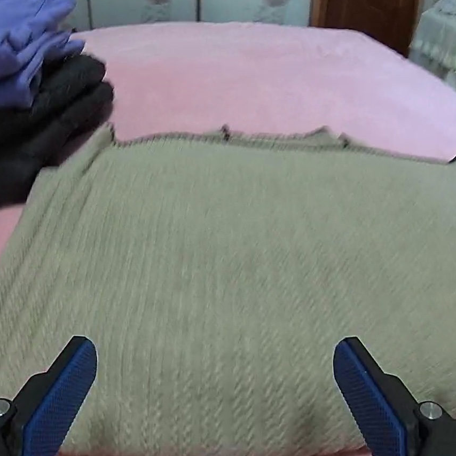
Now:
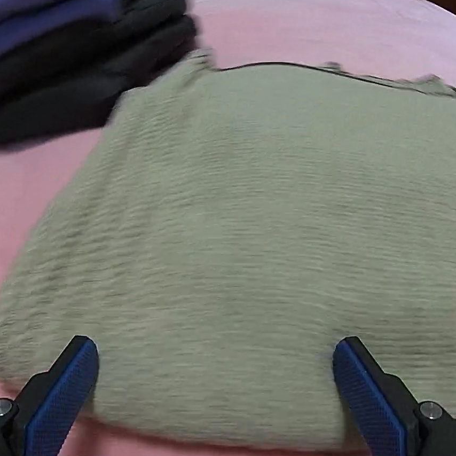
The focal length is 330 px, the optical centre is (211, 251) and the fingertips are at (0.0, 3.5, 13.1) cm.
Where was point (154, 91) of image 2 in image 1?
[60, 174]
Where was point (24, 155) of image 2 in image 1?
out of view
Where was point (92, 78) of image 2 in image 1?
[12, 160]
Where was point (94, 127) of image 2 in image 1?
[17, 203]
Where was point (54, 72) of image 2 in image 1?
out of view
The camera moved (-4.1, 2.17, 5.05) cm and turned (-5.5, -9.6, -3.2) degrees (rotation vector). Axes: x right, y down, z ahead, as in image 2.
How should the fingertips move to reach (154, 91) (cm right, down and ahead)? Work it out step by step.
Match in image 1: (60, 174)
Lens distortion: too large to triangulate
Depth ~ 23.4 cm
Right of the camera ~ -4.5 cm
Down from the camera ~ -12.6 cm
Offset = (right, down, depth) - fingertips = (-4.5, -12.6, 23.4) - (0.0, 3.5, 13.1) = (-4.5, -16.1, 10.3) cm
Between the fingers? no
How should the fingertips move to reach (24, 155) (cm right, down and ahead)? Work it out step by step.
Match in image 1: out of view, so can't triangulate
Depth ~ 24.2 cm
Right of the camera ~ -16.1 cm
Down from the camera ~ -8.3 cm
Offset = (right, down, depth) - fingertips = (-16.1, -8.3, 24.2) - (0.0, 3.5, 13.1) = (-16.1, -11.8, 11.1) cm
Between the fingers? no
